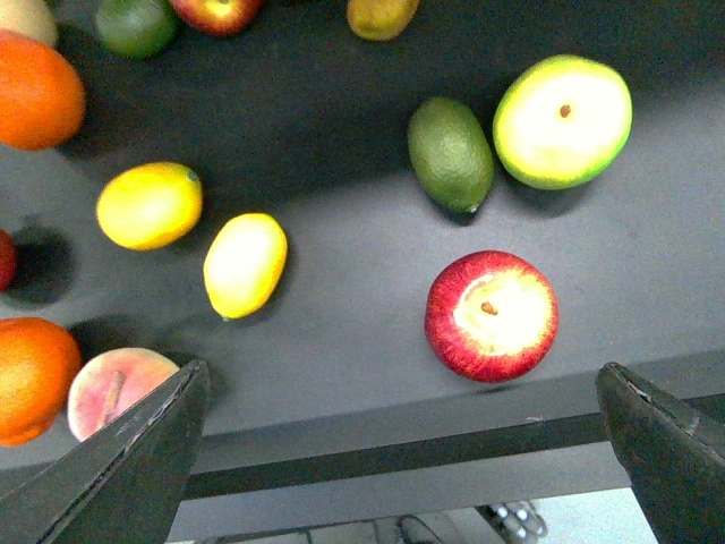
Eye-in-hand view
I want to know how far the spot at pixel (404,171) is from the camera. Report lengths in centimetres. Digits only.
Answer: 36.3
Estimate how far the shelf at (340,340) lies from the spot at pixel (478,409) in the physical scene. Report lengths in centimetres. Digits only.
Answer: 11.3
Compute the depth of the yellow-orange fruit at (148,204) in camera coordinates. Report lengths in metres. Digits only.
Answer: 0.349
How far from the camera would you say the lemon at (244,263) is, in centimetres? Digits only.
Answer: 32.7
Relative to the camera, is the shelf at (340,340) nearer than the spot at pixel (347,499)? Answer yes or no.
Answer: no
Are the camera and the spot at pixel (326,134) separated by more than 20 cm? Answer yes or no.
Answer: yes
